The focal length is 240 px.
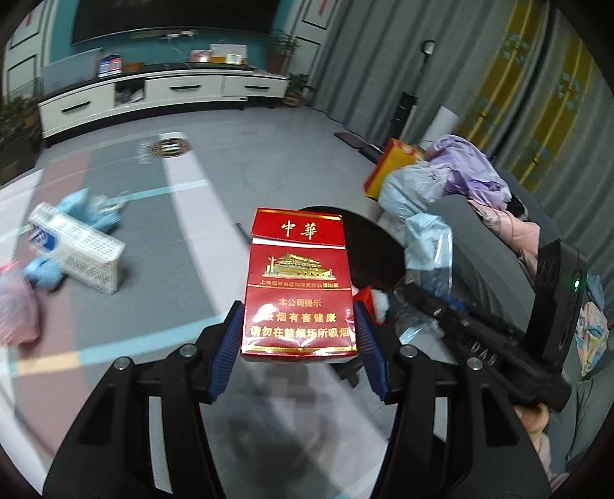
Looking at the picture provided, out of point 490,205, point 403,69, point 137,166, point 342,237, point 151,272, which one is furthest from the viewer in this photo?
point 403,69

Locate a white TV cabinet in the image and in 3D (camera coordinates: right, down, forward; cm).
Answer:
(153, 96), at (-100.9, -105.6, 117.0)

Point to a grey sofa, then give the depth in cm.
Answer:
(499, 268), 48.4 cm

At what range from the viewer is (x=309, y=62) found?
1.918 m

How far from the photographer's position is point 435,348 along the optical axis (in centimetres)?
72.7

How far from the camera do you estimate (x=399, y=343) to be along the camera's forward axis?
8.2 centimetres

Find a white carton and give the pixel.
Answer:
[77,245]

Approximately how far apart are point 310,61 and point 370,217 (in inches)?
77.17

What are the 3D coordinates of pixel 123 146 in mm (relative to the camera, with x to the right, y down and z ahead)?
(-340, -196, 336)

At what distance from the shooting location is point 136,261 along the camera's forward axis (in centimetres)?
21.2

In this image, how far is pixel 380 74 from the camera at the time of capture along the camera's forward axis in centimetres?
160.4

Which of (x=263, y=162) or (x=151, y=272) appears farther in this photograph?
(x=263, y=162)

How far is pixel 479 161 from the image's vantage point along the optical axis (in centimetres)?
85.4

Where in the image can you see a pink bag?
(17, 307)

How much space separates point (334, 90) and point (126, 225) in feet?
8.235

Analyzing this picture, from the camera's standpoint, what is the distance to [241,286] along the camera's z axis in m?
0.235

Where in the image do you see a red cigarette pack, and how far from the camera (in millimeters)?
(299, 280), 118 millimeters

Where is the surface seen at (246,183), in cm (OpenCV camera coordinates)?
(-23.7, -29.2, 105.2)

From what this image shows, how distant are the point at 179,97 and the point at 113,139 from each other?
58.1 centimetres

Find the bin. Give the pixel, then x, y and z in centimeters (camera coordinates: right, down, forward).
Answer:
(368, 245), at (11.9, -0.1, 38.5)

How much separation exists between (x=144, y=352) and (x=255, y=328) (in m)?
0.140

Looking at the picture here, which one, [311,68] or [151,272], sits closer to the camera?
[151,272]

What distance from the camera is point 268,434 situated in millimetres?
147
